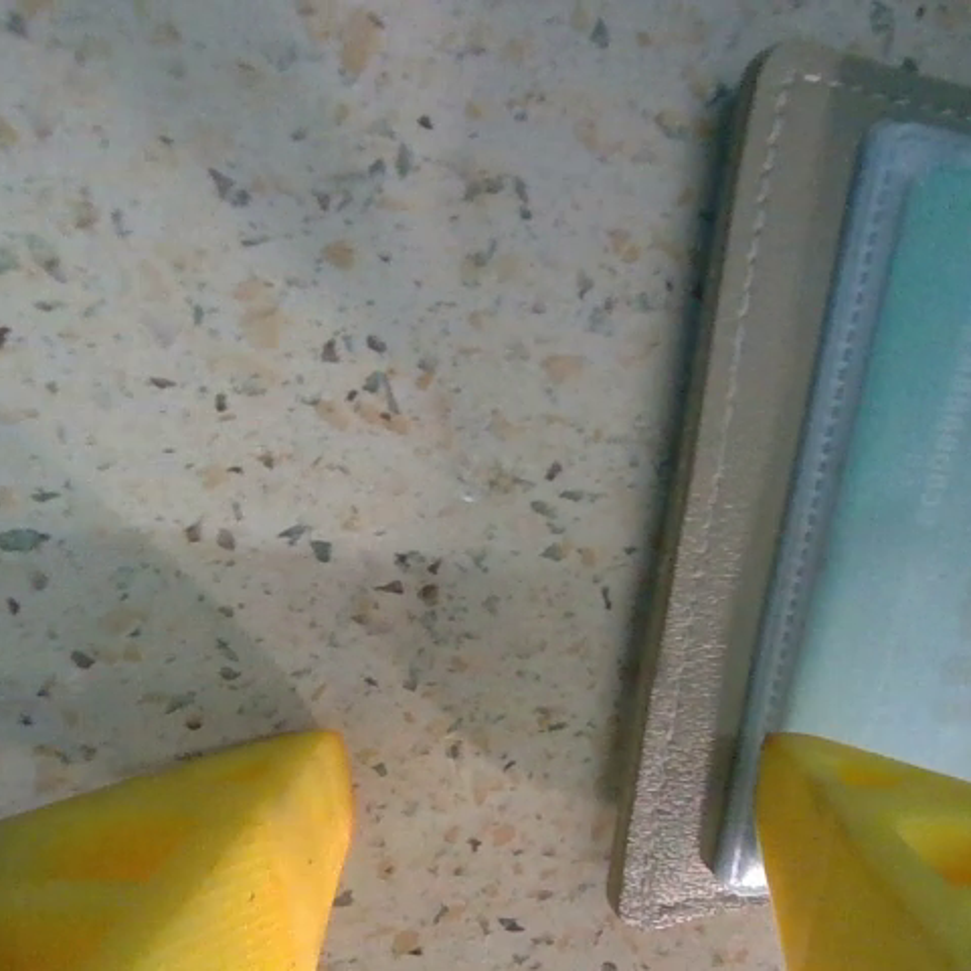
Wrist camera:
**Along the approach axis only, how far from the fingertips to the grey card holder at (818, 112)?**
Approximately 2.4 centimeters.

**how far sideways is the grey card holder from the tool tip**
2.8 centimeters to the right to line up with the grey card holder.

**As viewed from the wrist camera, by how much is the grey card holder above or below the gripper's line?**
7.0 centimeters up in the wrist view.

